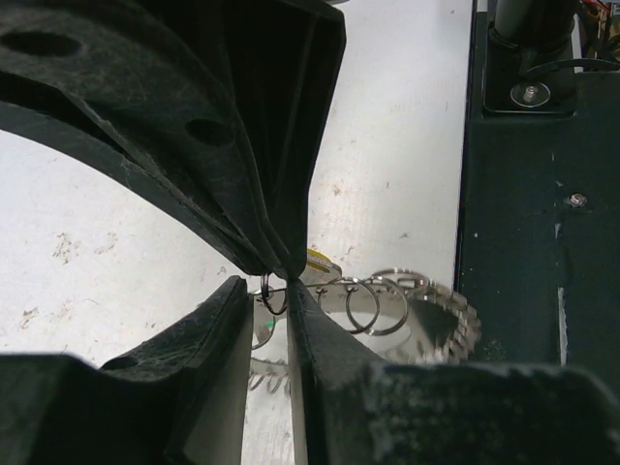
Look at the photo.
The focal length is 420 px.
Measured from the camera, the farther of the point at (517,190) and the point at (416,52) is the point at (416,52).
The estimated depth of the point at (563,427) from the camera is 3.2 centimeters.
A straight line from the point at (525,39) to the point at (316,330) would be 39.1 centimeters long.
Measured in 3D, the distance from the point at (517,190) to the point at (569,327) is 10.9 centimeters.
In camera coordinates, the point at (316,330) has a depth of 9.4 centimeters.
